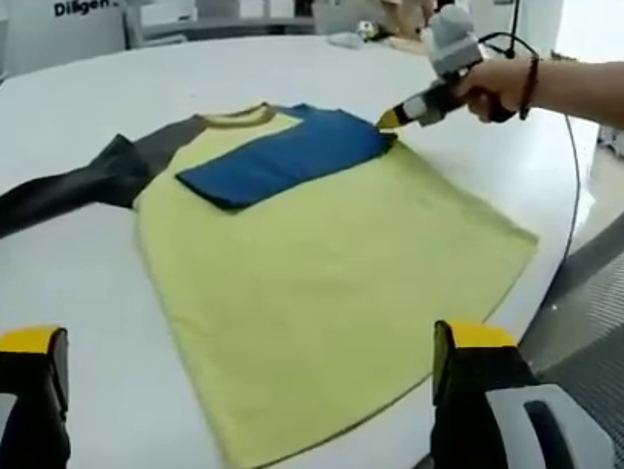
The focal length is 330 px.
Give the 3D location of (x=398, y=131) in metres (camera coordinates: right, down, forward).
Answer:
(0.143, -0.158, 0.495)

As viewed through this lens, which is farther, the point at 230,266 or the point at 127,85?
the point at 127,85

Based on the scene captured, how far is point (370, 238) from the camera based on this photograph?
0.300 m

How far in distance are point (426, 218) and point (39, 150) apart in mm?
518

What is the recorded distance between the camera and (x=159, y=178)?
324 millimetres

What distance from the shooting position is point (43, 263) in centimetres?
21.5

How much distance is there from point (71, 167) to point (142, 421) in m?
0.326

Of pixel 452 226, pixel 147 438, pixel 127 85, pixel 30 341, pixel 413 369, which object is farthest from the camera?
pixel 127 85

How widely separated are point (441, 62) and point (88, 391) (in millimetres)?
468

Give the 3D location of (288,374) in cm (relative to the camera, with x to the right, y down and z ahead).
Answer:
(-1.2, 9.0, 19.7)

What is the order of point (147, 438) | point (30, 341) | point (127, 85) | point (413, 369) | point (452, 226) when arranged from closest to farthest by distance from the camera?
point (30, 341)
point (147, 438)
point (413, 369)
point (452, 226)
point (127, 85)

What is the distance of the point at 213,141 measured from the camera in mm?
399

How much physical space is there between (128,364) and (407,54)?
4.350 ft

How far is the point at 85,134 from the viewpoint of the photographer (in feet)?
1.259

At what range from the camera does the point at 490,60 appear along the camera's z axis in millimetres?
323

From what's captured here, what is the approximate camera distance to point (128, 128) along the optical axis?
40.9cm

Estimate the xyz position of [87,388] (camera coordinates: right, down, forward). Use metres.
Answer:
(-0.136, 0.107, 0.157)

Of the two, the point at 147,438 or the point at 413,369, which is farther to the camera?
the point at 413,369

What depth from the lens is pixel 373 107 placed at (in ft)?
1.880

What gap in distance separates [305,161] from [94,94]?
1.592 feet

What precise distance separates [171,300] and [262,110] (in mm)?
363

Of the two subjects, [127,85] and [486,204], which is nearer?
[486,204]

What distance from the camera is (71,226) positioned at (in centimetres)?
25.3
